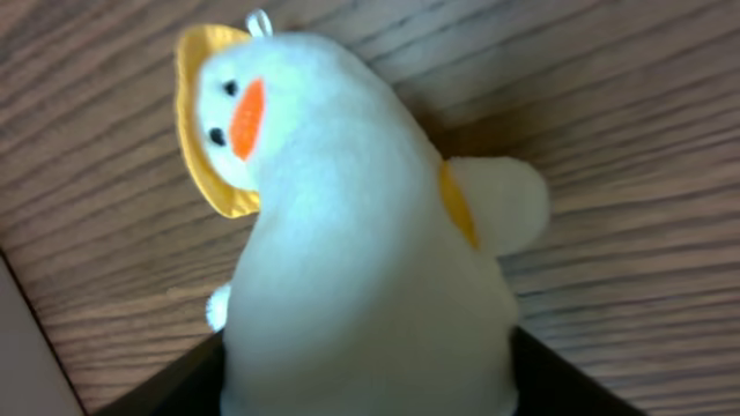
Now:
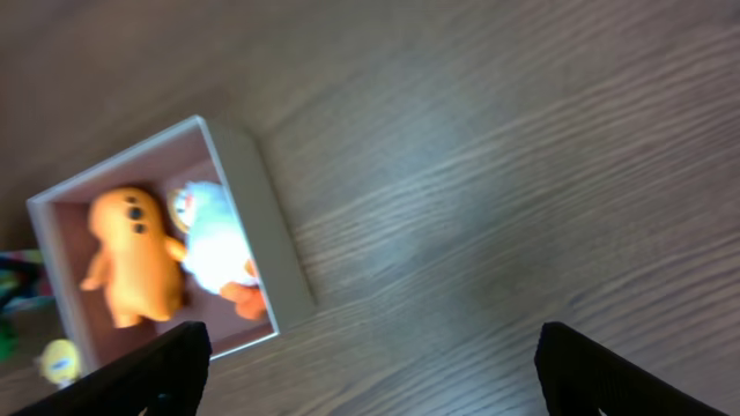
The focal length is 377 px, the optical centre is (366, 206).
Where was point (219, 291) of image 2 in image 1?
out of view
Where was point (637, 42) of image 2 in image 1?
out of view
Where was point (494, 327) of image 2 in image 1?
out of view
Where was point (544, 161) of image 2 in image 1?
[637, 315]
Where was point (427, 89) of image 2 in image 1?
[369, 50]
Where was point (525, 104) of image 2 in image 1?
[646, 158]
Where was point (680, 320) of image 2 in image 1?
out of view
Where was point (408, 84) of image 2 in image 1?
[316, 24]
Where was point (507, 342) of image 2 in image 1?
out of view
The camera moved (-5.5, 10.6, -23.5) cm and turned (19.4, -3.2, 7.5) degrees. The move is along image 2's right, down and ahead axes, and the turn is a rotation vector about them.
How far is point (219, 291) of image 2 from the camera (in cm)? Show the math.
Match in image 1: out of view, so can't triangulate
Depth ≈ 33.6 cm
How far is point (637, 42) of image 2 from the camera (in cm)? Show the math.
Match in image 1: out of view, so can't triangulate
Depth ≈ 32.6 cm
